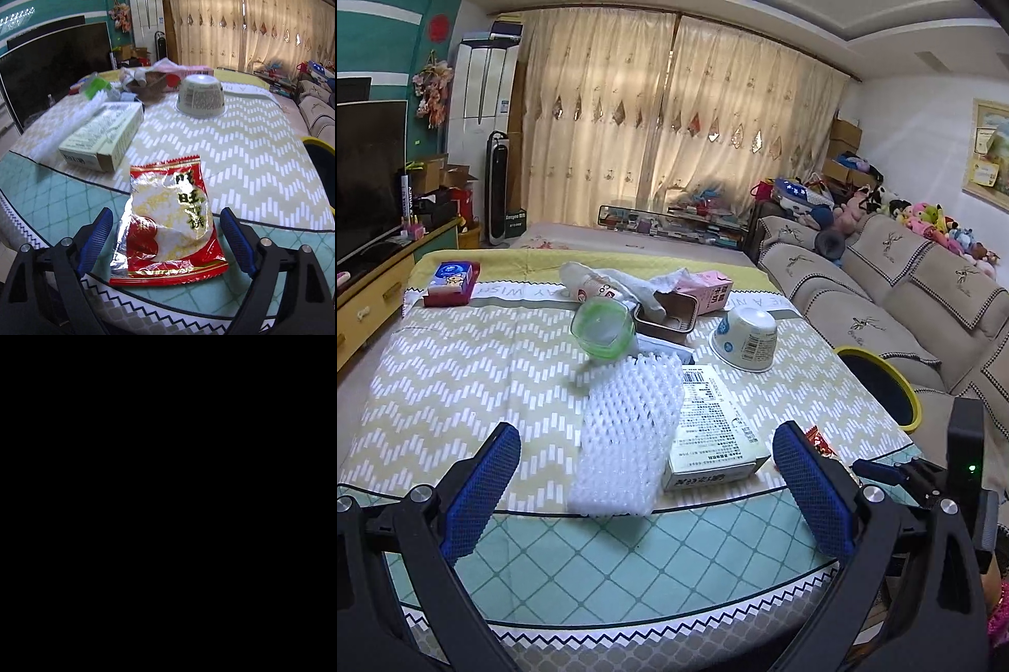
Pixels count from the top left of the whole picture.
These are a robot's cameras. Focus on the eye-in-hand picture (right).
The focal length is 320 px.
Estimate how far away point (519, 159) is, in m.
2.456
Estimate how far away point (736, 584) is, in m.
0.175
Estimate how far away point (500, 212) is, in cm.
227.9
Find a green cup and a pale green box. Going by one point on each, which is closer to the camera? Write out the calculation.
Green cup: pixel (602, 328), depth ≈ 29.9 cm
Pale green box: pixel (710, 429), depth ≈ 25.9 cm
Depths: 25.9 < 29.9
Closer: pale green box
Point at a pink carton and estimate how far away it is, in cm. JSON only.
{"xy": [710, 291], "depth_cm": 45.6}
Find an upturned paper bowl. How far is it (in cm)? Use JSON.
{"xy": [745, 333], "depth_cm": 37.5}
